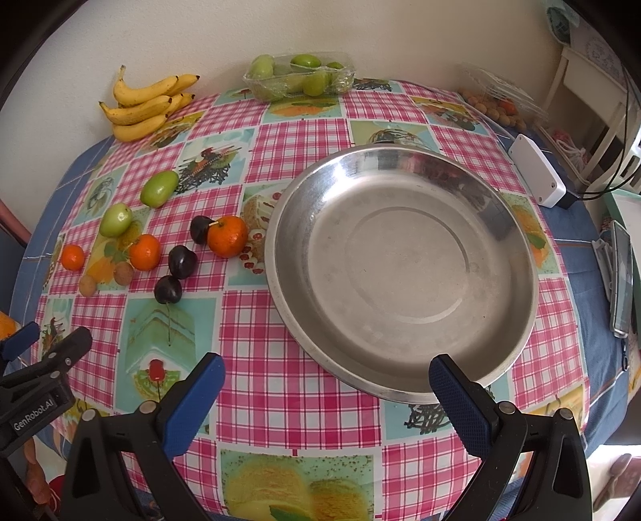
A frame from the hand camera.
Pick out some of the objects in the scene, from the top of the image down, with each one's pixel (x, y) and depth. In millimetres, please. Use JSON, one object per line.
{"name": "clear plastic fruit container", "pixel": [269, 79], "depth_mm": 275}
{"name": "green jujube fruit", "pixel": [294, 83], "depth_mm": 293}
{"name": "green jujube fruit", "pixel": [315, 84], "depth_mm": 299}
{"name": "green jujube fruit", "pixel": [273, 89], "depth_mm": 294}
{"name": "yellow banana", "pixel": [186, 98], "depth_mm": 346}
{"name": "green jujube fruit", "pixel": [160, 186], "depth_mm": 223}
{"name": "round metal basin", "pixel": [382, 261], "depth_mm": 204}

